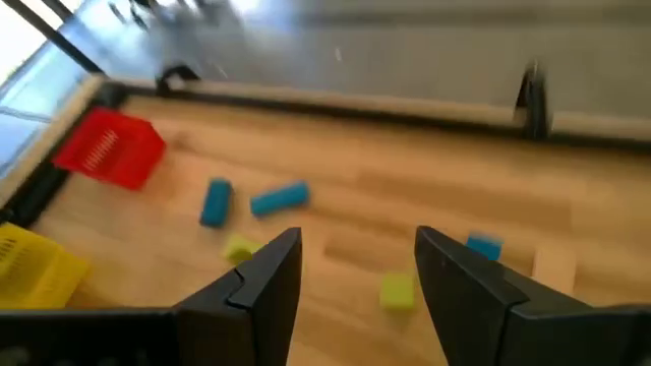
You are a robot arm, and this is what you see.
- If the green block @ <397, 291> is tapped gently on its right side as the camera sees it, so it shifts a bit, are the blue cylinder @ <290, 196> and the green block @ <397, 291> closer together or further apart afterwards?
- closer together
- Ranking the objects by how close they appear to the image's bottom edge, closest first, does the green block @ <397, 291> rank above the blue cylinder @ <290, 196>?
- yes
- If the image is rotated 180 degrees, which side of the green block @ <397, 291> does the blue cylinder @ <290, 196> end up on: right or left?
- right
